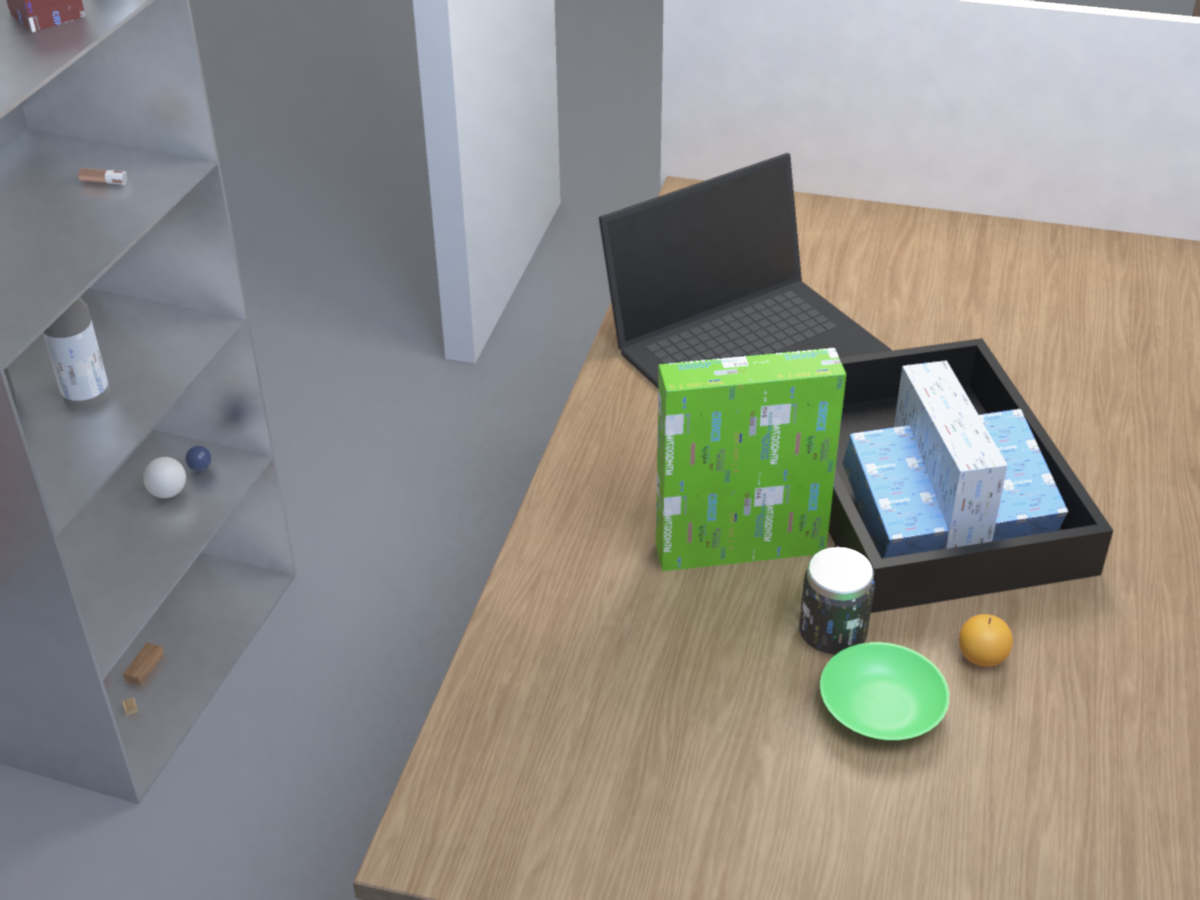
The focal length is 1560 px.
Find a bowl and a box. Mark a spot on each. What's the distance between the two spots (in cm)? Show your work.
Bowl: pixel (884, 691), depth ≈ 176.8 cm
Box: pixel (746, 457), depth ≈ 182.4 cm
Gap across the image ≈ 30.4 cm
Depth gap = 182.4 - 176.8 = 5.6 cm
Distance = √(gap across the image² + depth gap²) = √(30.4² + 5.6²) = 30.9 cm
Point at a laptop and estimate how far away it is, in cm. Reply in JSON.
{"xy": [718, 275], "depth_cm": 230.5}
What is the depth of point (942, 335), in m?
2.297
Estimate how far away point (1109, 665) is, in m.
1.800
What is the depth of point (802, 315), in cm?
231.7
